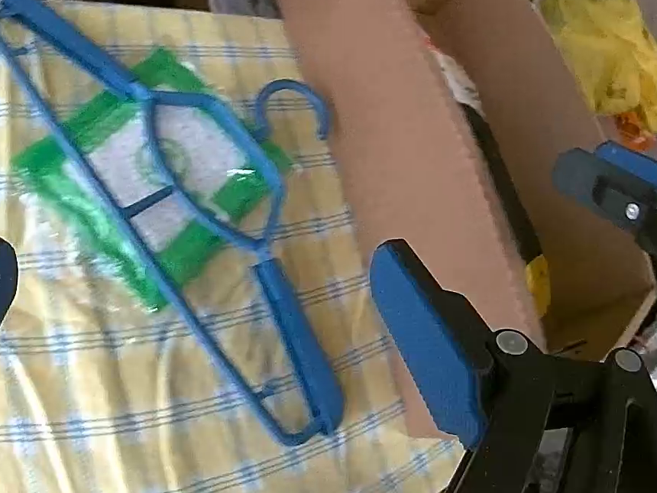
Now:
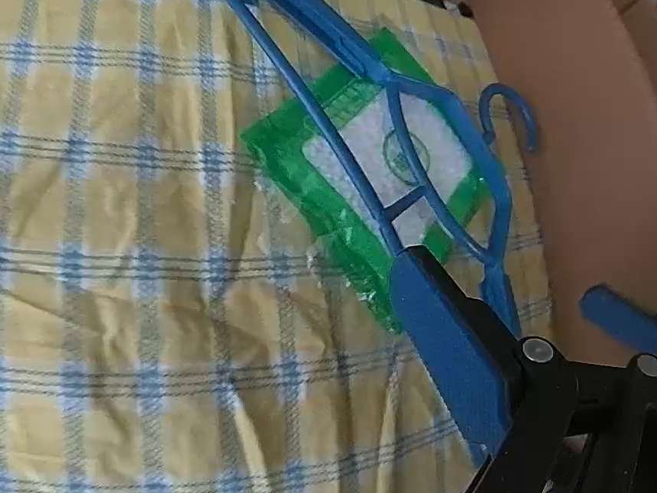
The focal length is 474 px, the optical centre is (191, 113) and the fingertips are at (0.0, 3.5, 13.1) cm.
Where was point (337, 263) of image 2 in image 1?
[96, 254]
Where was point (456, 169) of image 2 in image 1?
[223, 165]
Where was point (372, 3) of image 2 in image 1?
[155, 27]
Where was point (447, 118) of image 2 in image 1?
[216, 120]
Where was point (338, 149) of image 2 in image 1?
[82, 164]
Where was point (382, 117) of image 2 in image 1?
[139, 130]
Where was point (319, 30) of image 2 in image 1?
[87, 64]
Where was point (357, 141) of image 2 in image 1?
[111, 153]
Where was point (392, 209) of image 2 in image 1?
[131, 208]
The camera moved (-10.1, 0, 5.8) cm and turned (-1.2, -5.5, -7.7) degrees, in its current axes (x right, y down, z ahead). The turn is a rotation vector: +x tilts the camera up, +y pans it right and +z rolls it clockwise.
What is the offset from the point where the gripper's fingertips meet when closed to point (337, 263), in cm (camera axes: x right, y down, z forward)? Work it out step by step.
In image 1: (96, 254)
Lens distortion: too large to triangulate
Estimated depth: about 19.5 cm
Right of the camera: about 6.5 cm
Down from the camera: about 6.6 cm
From the fingertips = (right, down, depth) - fingertips = (6.5, 6.6, 19.5) - (0.0, 3.5, 13.1) = (6.5, 3.1, 6.4) cm
If I closed now, would that point be between the fingertips? no
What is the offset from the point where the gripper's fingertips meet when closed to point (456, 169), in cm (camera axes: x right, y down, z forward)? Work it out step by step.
In image 1: (223, 165)
Lens distortion: too large to triangulate
Estimated depth: about 22.9 cm
Right of the camera: about 14.5 cm
Down from the camera: about 3.1 cm
From the fingertips = (right, down, depth) - fingertips = (14.5, 3.1, 22.9) - (0.0, 3.5, 13.1) = (14.5, -0.4, 9.8) cm
If I closed now, would that point be between the fingertips? no
